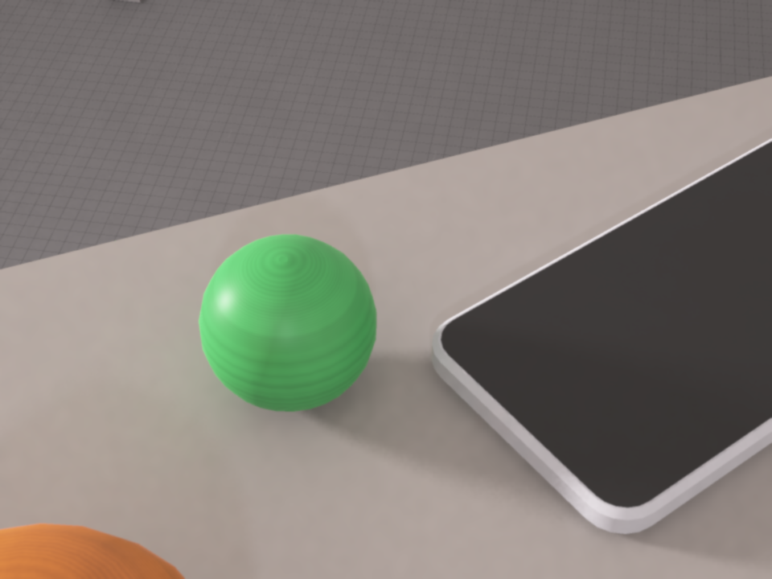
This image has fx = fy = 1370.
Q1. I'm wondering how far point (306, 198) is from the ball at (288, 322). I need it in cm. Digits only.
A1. 8.6

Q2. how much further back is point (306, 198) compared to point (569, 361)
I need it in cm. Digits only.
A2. 5.3

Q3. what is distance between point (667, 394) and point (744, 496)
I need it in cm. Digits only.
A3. 2.8

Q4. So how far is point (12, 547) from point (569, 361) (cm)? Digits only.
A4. 14.1

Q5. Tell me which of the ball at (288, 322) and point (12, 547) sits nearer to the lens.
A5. point (12, 547)

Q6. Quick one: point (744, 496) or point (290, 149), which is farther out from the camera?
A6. point (290, 149)

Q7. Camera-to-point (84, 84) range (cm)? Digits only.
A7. 213.4

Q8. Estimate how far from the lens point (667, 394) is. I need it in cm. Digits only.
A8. 30.9

